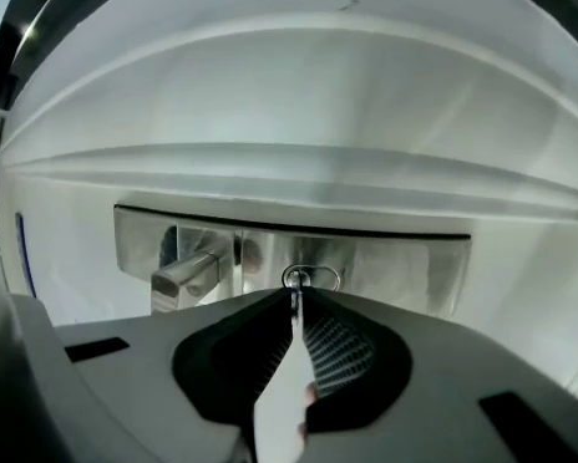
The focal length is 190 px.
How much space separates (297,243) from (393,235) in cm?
6.6

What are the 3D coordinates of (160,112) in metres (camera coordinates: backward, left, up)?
(-0.093, 0.085, 0.073)

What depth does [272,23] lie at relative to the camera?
0.061m

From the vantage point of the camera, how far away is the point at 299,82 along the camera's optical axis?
0.244ft

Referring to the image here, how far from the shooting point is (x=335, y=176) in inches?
3.68

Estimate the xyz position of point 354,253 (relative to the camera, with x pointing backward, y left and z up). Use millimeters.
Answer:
(-124, -44, -15)

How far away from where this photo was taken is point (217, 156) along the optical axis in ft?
0.328

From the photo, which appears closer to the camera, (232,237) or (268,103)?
(268,103)

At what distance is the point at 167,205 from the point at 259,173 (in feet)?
0.340

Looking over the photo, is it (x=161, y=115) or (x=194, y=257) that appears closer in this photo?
(x=161, y=115)

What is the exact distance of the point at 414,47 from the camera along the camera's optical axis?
0.055 m

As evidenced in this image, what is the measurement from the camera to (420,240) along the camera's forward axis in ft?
0.381

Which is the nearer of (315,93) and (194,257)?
(315,93)

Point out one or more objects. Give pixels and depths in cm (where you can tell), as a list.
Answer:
- oblong lock plate (394,265): 12.2 cm
- thin key (295,290)

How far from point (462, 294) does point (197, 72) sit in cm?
25.4

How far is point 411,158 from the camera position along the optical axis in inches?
3.22

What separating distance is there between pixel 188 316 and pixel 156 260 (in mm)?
114

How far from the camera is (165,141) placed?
0.333 ft
